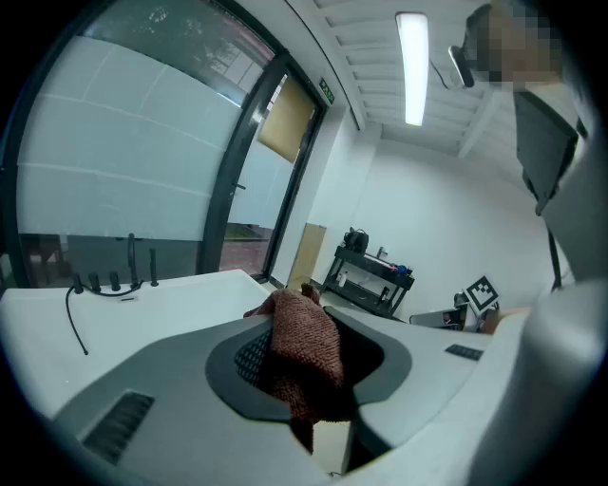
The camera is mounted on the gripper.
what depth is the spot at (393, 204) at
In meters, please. About 1.80 m.
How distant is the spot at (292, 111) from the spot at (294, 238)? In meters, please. Roughly 1.42 m.
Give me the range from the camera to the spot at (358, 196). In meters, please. Its depth is about 1.92 m.
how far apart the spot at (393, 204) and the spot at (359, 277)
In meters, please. About 1.15 m.
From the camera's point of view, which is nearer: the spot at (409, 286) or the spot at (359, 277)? The nearer one is the spot at (409, 286).
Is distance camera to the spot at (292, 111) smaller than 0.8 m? No
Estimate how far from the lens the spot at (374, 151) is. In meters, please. 1.80 m.
